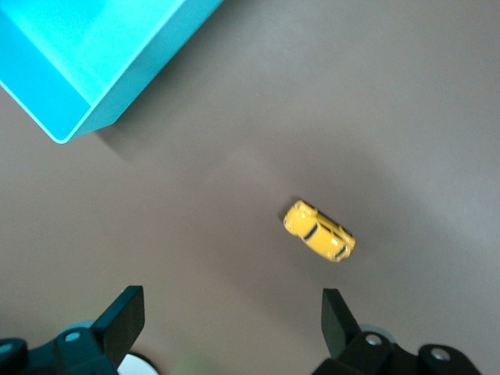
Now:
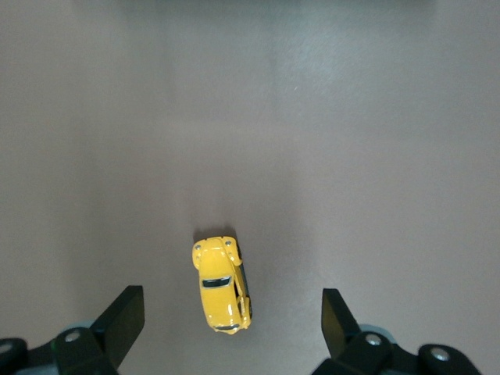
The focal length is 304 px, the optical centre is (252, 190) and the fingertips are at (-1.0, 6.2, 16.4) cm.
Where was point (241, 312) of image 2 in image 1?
[341, 238]
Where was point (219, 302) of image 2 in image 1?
[323, 241]
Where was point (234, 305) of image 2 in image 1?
[334, 237]
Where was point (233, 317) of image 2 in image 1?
[340, 244]
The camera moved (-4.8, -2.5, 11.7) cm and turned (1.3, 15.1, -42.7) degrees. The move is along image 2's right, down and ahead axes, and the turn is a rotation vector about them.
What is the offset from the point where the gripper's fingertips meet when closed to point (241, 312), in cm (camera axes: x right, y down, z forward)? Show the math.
Match in image 1: (341, 238)
Lens distortion: small
Without the rotation = (341, 238) rotated by (-1.3, -15.1, 42.7) degrees = (209, 262)
Shift in y = 262 - 312 = -50 px
Pixels from centre = 262 - 190 = 72 px
Depth = (focal length * move down - pixels from centre * move ahead) / shift = (304 * (-2.5) - 72 * 11.7) / (-50) = (-760 - 842.4) / (-50) = -1602.4 / (-50) = 32.0 cm
Right of the camera = (x - centre x) * depth / focal length = (241 - 252) * 32.0 / 304 = -1.2 cm
Down from the camera = (y - centre y) * depth / focal length = (312 - 190) * 32.0 / 304 = 12.8 cm
From the fingertips = (right, down, depth) - fingertips = (-1.2, 12.8, 32.0) - (-1.0, 6.2, 16.4) = (-0.2, 6.6, 15.6) cm
Is that point where the fingertips would close? no
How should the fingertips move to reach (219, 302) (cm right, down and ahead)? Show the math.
Match in image 1: (323, 241)
Lens distortion: small
Without the rotation = (323, 241) rotated by (-1.3, -15.1, 42.7) degrees = (194, 253)
Shift in y = 253 - 302 = -49 px
Pixels from centre = 253 - 190 = 63 px
Depth = (focal length * move down - pixels from centre * move ahead) / shift = (304 * (-2.5) - 63 * 11.7) / (-49) = (-760 - 737.1) / (-49) = -1497.1 / (-49) = 30.6 cm
Right of the camera = (x - centre x) * depth / focal length = (219 - 252) * 30.6 / 304 = -3.3 cm
Down from the camera = (y - centre y) * depth / focal length = (302 - 190) * 30.6 / 304 = 11.3 cm
From the fingertips = (right, down, depth) - fingertips = (-3.3, 11.3, 30.6) - (-1.0, 6.2, 16.4) = (-2.3, 5.1, 14.2) cm
Is that point where the fingertips would close? no
